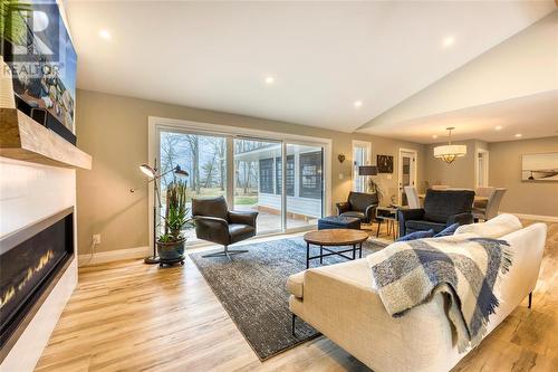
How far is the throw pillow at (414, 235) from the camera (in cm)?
180.0
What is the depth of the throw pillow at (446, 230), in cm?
180.2
